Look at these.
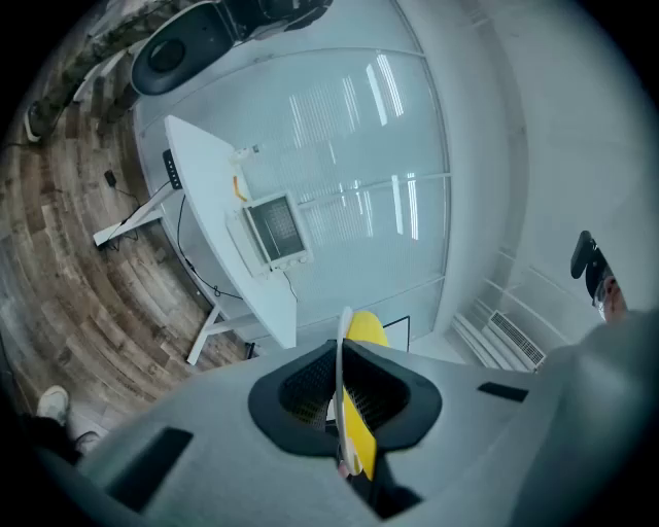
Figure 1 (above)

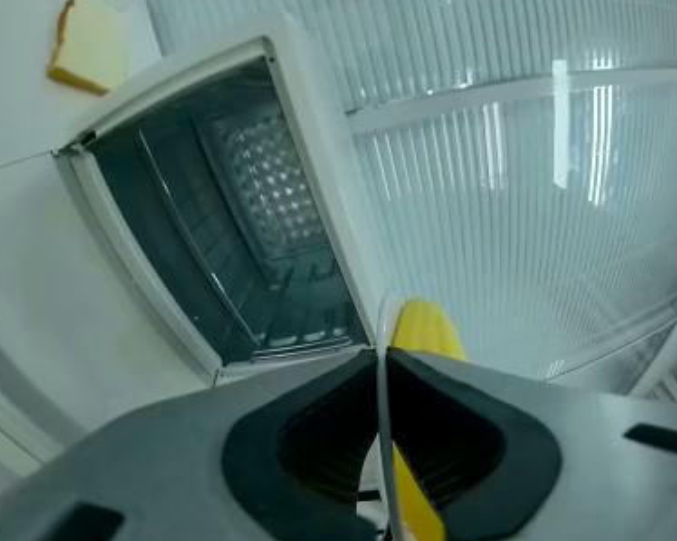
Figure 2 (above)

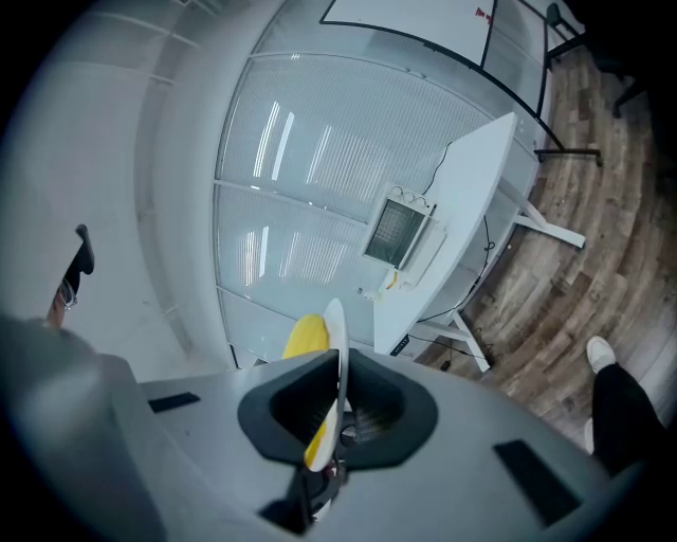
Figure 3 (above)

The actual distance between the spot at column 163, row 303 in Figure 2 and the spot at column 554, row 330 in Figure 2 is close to 1018 mm.
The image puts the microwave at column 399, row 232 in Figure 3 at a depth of 939 mm.
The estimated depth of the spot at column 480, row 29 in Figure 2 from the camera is 295 mm.
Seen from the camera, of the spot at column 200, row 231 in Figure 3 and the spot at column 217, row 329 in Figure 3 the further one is the spot at column 217, row 329 in Figure 3.
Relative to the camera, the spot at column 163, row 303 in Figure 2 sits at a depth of 324 mm.
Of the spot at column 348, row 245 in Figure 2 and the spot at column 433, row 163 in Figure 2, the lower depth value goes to the spot at column 348, row 245 in Figure 2.
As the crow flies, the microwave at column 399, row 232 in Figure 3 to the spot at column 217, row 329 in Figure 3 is 2687 mm.
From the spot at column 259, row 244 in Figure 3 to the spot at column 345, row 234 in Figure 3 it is 730 mm.
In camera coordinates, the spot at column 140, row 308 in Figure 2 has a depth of 312 mm.
